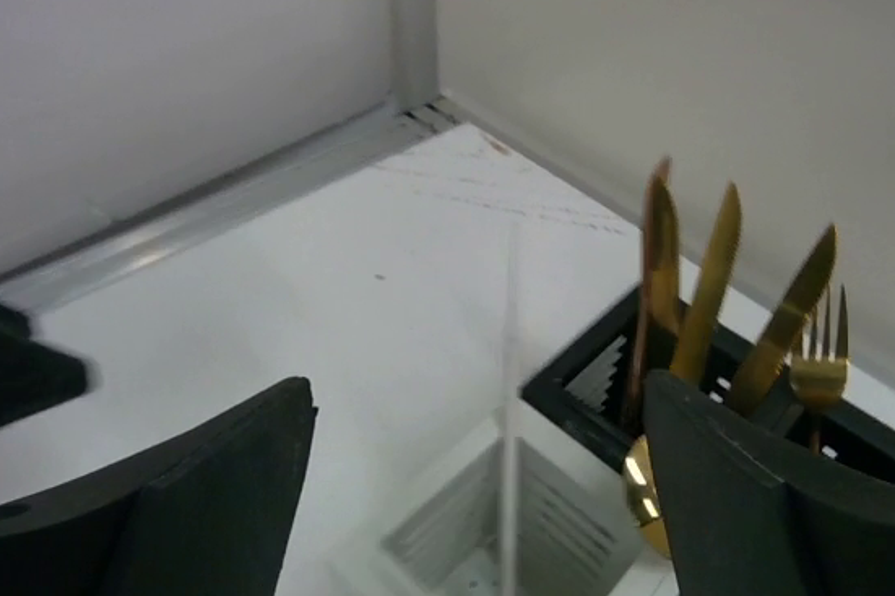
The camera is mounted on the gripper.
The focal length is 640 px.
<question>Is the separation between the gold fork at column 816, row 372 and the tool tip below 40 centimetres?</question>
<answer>yes</answer>
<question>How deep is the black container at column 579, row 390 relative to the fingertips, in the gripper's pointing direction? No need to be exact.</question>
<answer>9 centimetres</answer>
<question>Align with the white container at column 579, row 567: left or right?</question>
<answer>right</answer>
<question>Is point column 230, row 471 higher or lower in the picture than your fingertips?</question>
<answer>lower</answer>
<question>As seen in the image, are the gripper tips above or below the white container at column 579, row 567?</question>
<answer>above</answer>
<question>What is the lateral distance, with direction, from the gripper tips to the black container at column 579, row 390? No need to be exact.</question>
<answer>right: 4 centimetres</answer>
